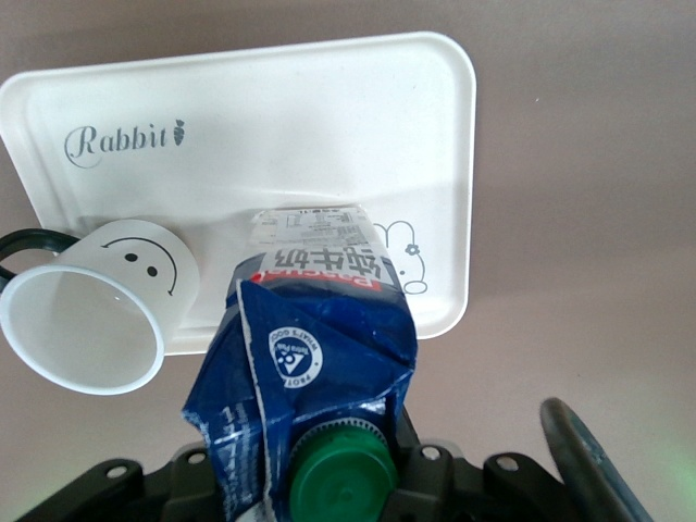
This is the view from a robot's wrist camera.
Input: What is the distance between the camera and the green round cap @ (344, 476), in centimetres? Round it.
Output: Roughly 11 centimetres
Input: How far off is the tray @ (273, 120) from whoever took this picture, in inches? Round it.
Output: Roughly 11 inches
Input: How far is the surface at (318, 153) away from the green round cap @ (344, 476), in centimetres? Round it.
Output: Roughly 22 centimetres
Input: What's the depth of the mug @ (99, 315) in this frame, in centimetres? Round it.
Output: Roughly 29 centimetres
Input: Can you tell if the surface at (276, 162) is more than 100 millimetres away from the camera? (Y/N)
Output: Y
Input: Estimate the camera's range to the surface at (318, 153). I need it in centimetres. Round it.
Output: Roughly 28 centimetres
